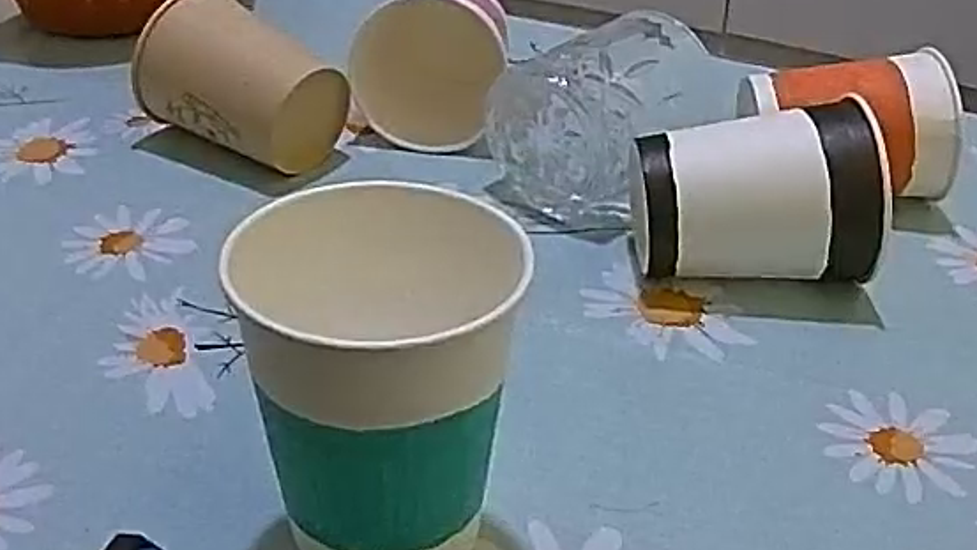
If the robot kept only the right half of the image, would the brown cup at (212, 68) still be visible?
[A] no [B] yes

[A] no

If the brown cup were shoved to the left across the picture, would it head toward the middle or the edge?
[A] the edge [B] the middle

[A] the edge

